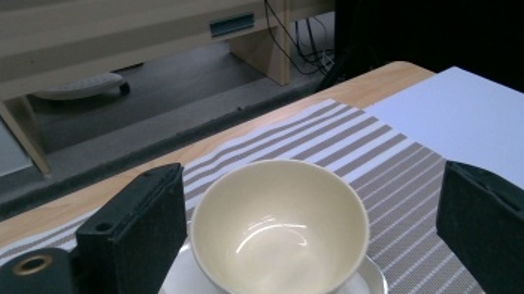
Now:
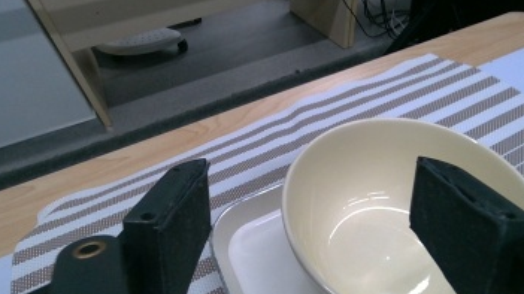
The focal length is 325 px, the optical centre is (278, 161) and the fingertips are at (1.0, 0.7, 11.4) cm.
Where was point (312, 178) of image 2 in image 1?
[217, 212]
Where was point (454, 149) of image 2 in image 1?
[325, 183]
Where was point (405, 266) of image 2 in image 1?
[295, 267]
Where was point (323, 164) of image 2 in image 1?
[225, 199]
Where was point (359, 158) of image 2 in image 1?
[255, 192]
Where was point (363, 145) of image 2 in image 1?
[257, 181]
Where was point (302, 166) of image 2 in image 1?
[207, 203]
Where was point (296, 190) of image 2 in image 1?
[202, 223]
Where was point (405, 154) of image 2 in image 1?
[291, 186]
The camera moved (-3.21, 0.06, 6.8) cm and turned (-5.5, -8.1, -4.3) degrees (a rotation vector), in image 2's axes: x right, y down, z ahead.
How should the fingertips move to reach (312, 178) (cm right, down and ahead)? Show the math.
Match in image 1: (217, 212)
Lens distortion: small
Without the rotation = (217, 212) rotated by (5.5, 8.1, 4.3) degrees = (262, 177)
Disparity in x = 262 - 312 = -50 px
Pixels from centre = 262 - 278 = -16 px
Depth = (focal length * move right - pixels from centre * move ahead) / disparity = (325 * (-3.21) - (-16) * 6.8) / (-50) = (-1043.25 - (-108.8)) / (-50) = -934.45 / (-50) = 18.7 cm
Right of the camera = (x - centre x) * depth / focal length = (312 - 278) * 18.7 / 325 = 2.0 cm
Down from the camera = (y - centre y) * depth / focal length = (178 - 161) * 18.7 / 325 = 1.0 cm
Offset = (right, down, depth) - fingertips = (2.0, 1.0, 18.7) - (1.0, 0.7, 11.4) = (1.0, 0.3, 7.3) cm
If I closed now, would that point be between the fingertips? no
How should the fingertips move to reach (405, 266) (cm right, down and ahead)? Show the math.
Match in image 1: (295, 267)
Lens distortion: small
Without the rotation = (295, 267) rotated by (5.5, 8.1, 4.3) degrees = (334, 237)
Disparity in x = 334 - 405 = -71 px
Pixels from centre = 334 - 278 = 56 px
Depth = (focal length * move right - pixels from centre * move ahead) / disparity = (325 * (-3.21) - 56 * 6.8) / (-71) = (-1043.25 - 380.8) / (-71) = -1424.05 / (-71) = 20.1 cm
Right of the camera = (x - centre x) * depth / focal length = (405 - 278) * 20.1 / 325 = 7.9 cm
Down from the camera = (y - centre y) * depth / focal length = (266 - 161) * 20.1 / 325 = 6.5 cm
Offset = (right, down, depth) - fingertips = (7.9, 6.5, 20.1) - (1.0, 0.7, 11.4) = (6.9, 5.8, 8.7) cm
If I closed now, would that point be between the fingertips? no
